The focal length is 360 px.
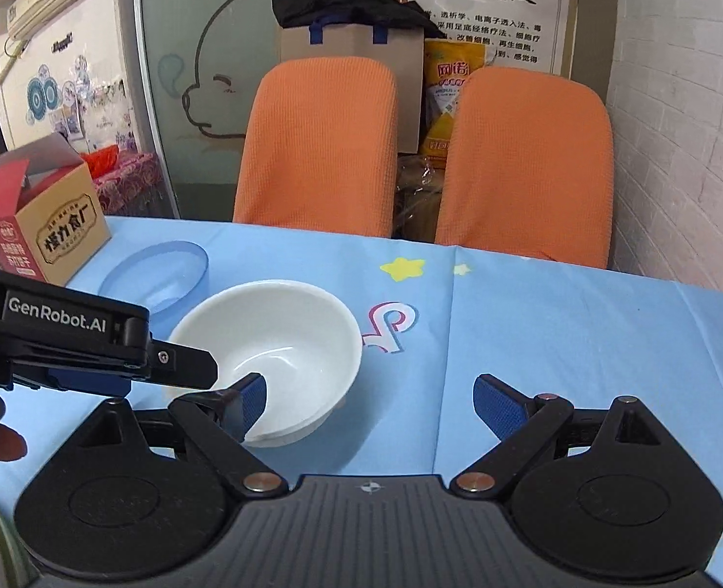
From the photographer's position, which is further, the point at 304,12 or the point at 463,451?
the point at 304,12

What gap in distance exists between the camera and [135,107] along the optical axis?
1.324 meters

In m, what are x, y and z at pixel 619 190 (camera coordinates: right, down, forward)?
(0.720, -0.286, 0.801)

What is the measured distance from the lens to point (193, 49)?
1112 millimetres

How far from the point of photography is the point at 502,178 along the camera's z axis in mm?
675

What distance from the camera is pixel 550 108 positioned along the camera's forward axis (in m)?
0.601

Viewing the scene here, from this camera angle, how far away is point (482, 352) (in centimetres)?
24.4

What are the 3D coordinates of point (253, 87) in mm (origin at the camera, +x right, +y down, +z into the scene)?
(-418, -783, 1189)

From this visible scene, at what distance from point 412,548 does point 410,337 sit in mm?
217

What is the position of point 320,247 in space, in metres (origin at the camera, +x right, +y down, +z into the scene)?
(-0.039, -0.044, 0.348)

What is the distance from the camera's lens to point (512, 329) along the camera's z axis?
25.9cm

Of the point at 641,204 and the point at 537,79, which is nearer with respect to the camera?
the point at 537,79

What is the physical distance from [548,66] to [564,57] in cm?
6.6

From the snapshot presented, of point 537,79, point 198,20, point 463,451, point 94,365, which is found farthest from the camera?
point 198,20

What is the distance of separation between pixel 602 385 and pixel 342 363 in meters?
0.184

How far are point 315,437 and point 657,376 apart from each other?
0.847 feet

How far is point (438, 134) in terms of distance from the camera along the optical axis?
967 millimetres

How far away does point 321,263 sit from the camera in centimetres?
32.7

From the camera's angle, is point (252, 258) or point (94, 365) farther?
point (252, 258)

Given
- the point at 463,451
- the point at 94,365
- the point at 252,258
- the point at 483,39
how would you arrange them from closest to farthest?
the point at 94,365
the point at 463,451
the point at 252,258
the point at 483,39

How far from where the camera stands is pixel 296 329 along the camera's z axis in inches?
9.23

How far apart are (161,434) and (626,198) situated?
1058mm

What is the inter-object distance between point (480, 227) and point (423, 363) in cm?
55.6
